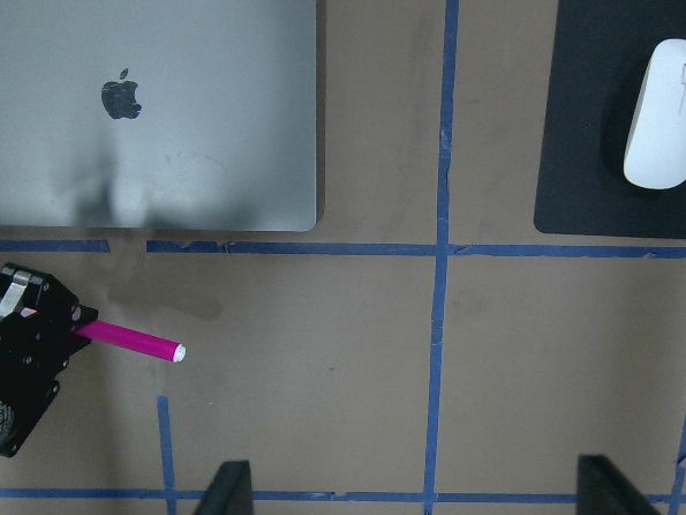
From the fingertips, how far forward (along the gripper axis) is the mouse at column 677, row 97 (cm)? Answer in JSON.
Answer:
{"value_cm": 26.0}
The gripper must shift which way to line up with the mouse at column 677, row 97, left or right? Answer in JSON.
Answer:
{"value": "right"}
